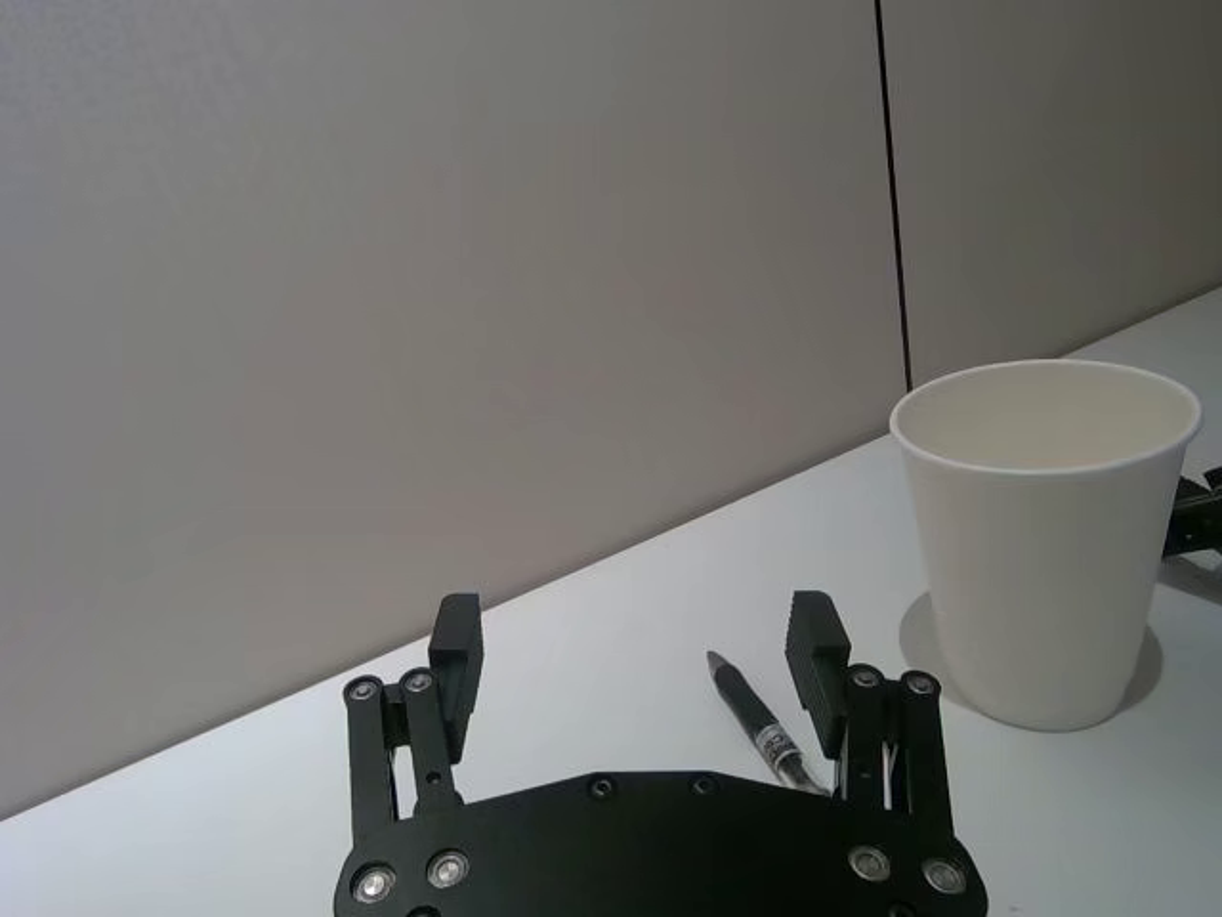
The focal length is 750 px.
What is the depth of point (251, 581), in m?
0.37
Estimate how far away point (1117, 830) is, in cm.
22.6
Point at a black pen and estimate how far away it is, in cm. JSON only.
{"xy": [753, 715], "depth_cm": 28.8}
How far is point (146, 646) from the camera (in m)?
0.36
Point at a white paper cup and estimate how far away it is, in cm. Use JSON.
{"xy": [995, 497], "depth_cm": 21.7}
